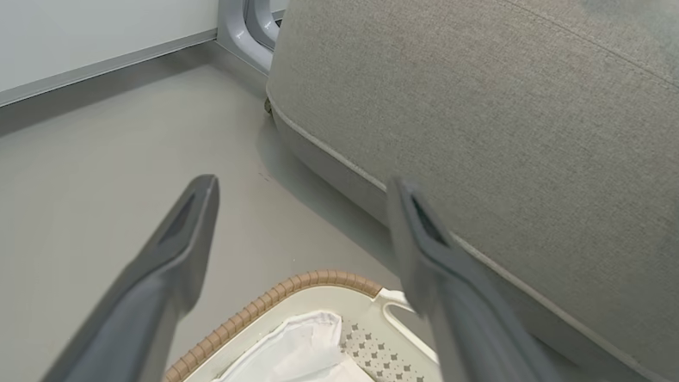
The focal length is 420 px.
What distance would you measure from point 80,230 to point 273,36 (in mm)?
428

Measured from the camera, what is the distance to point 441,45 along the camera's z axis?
35.0cm

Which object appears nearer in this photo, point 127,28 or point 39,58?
point 39,58

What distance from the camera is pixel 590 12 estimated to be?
0.329 metres

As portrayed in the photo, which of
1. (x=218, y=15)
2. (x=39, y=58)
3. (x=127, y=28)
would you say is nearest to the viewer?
(x=39, y=58)

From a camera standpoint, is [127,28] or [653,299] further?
[127,28]

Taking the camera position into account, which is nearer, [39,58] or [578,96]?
[578,96]

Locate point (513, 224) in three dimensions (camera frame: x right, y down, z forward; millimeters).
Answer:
(144, 27, 374)

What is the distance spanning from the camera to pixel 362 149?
428 millimetres

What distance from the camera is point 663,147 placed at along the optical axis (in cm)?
30.7

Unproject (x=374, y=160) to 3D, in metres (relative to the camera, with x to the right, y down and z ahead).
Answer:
(0.034, -0.031, 0.426)

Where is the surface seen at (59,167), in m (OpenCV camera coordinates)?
(-0.317, -0.026, 0.446)

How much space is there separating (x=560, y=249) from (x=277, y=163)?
34.3 cm

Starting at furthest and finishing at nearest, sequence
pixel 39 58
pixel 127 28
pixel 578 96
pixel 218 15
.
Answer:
pixel 218 15 > pixel 127 28 > pixel 39 58 > pixel 578 96

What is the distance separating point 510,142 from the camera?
0.349 m

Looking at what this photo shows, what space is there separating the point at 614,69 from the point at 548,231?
13.0 cm

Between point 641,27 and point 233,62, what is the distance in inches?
22.05

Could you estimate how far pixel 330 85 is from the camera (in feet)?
1.358

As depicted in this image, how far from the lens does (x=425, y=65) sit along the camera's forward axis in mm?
359

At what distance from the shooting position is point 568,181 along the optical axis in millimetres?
338

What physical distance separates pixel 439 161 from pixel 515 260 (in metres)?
0.107

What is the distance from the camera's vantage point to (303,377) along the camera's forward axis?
33.3 centimetres

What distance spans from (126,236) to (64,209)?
74mm
